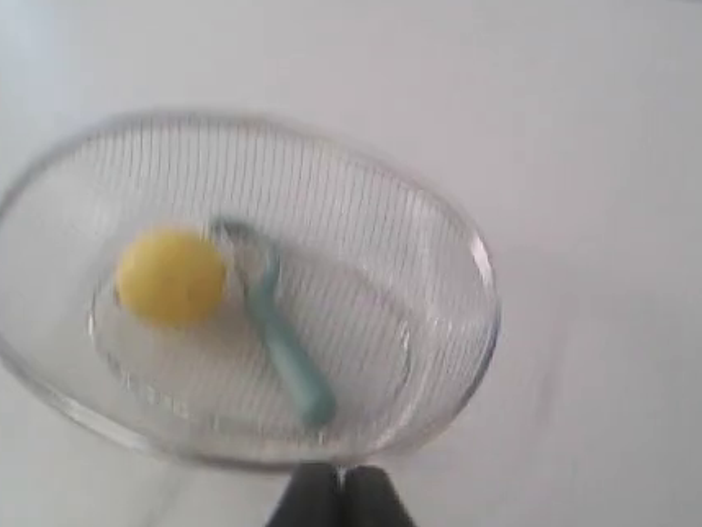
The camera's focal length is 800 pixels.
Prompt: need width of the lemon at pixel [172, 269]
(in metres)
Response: 0.065 metres

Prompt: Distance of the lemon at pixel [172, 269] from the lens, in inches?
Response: 18.7 inches

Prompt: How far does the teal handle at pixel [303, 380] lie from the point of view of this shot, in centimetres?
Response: 48.2 centimetres

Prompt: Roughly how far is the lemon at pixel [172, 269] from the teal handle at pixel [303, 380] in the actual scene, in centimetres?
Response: 10.2 centimetres

